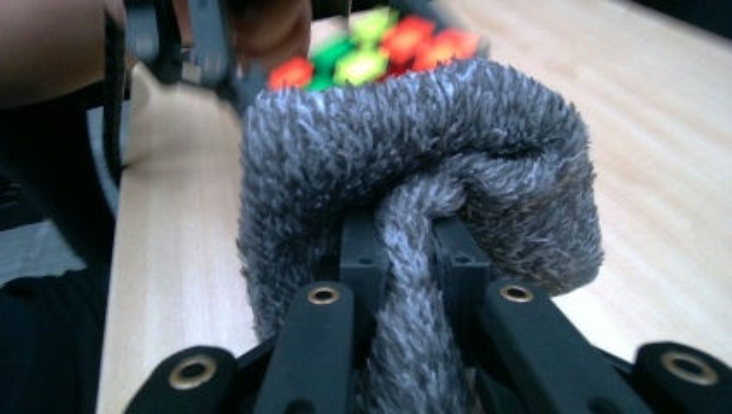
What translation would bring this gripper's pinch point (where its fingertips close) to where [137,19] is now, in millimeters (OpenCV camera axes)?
(-79, -65, 3)

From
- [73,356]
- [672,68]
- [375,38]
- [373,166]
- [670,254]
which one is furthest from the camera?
[672,68]

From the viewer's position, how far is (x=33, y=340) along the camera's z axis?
0.247 meters

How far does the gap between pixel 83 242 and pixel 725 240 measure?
58.2 centimetres

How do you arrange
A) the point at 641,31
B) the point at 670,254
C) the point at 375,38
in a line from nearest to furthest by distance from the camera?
the point at 375,38, the point at 670,254, the point at 641,31

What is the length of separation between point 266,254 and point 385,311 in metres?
0.029

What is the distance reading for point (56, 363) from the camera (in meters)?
0.246

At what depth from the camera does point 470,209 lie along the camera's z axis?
0.094 meters

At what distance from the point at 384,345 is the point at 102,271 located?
353 mm

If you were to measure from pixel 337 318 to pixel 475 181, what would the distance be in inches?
1.83

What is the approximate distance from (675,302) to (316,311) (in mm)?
231

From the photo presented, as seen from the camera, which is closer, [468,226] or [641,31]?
[468,226]

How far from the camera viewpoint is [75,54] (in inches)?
9.77

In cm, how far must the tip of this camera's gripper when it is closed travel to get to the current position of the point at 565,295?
15.0

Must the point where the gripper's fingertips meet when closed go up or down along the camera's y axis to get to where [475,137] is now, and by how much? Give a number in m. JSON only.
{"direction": "up", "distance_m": 0.022}

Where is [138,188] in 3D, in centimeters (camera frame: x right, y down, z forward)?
(-17.3, -1.4, 28.6)

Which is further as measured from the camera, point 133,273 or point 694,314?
point 133,273

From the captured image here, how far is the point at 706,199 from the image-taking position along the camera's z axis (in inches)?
9.97

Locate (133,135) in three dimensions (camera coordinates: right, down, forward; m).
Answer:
(-0.206, -0.064, 0.332)

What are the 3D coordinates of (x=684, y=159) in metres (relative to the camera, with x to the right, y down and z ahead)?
(0.240, -0.036, 0.281)

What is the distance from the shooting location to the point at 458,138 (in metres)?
0.083

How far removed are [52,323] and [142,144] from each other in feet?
0.501

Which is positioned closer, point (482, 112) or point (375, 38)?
point (482, 112)

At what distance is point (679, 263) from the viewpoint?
0.726 feet

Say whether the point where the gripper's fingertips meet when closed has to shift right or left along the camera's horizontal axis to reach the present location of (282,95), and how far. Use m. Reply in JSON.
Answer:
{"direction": "left", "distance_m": 0.026}

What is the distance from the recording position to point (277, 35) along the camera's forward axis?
0.175m

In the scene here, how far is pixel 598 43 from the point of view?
406 mm
